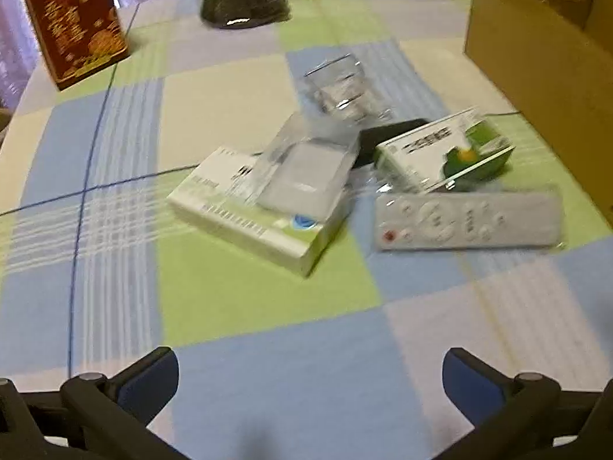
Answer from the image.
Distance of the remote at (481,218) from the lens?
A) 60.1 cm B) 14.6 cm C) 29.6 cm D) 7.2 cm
C) 29.6 cm
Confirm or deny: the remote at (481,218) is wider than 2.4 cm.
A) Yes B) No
A) Yes
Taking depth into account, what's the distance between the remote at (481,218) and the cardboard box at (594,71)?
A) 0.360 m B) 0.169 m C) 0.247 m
B) 0.169 m
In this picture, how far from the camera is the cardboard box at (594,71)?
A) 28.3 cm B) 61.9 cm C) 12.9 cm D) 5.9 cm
A) 28.3 cm
